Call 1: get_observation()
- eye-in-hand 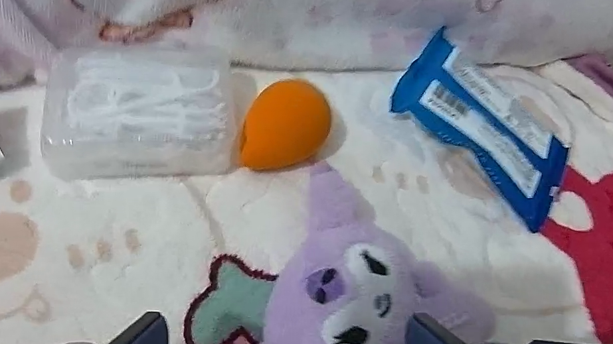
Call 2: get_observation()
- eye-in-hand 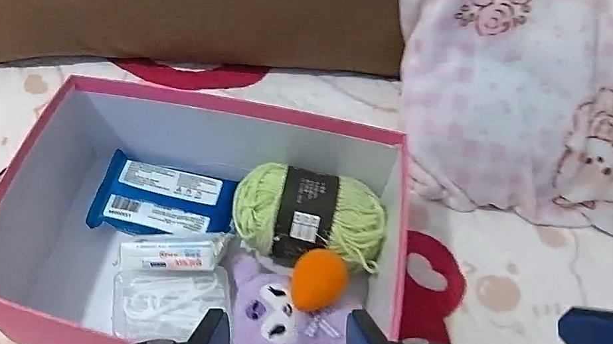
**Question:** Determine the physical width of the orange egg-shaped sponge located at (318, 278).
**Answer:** I'd estimate 0.042 m.

